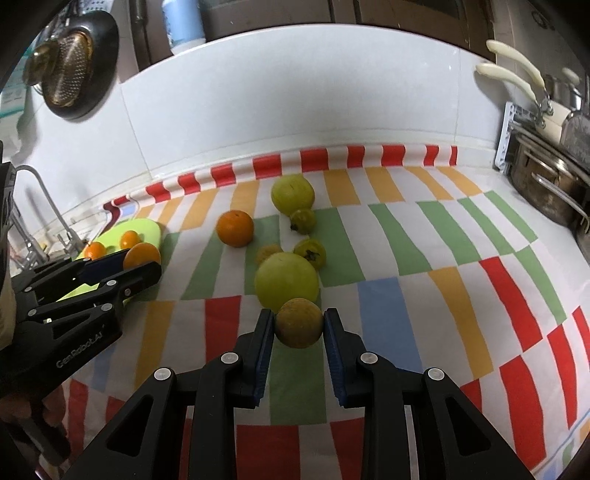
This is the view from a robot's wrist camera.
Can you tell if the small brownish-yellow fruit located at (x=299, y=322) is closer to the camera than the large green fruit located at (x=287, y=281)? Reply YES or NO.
YES
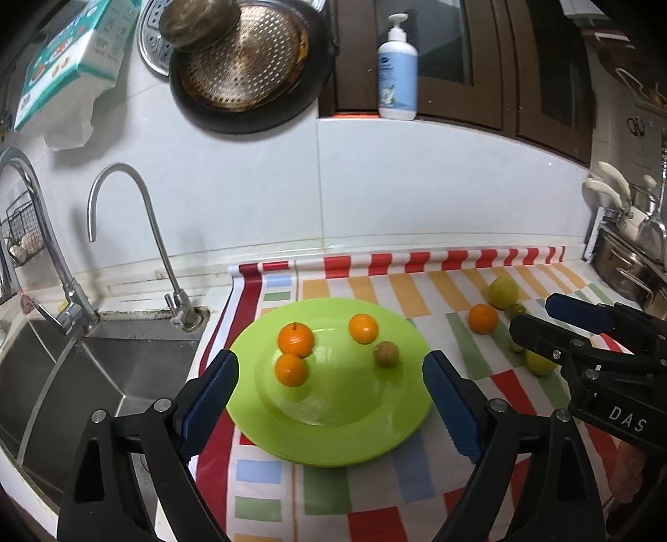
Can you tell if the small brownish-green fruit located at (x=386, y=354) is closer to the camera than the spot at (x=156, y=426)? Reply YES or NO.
NO
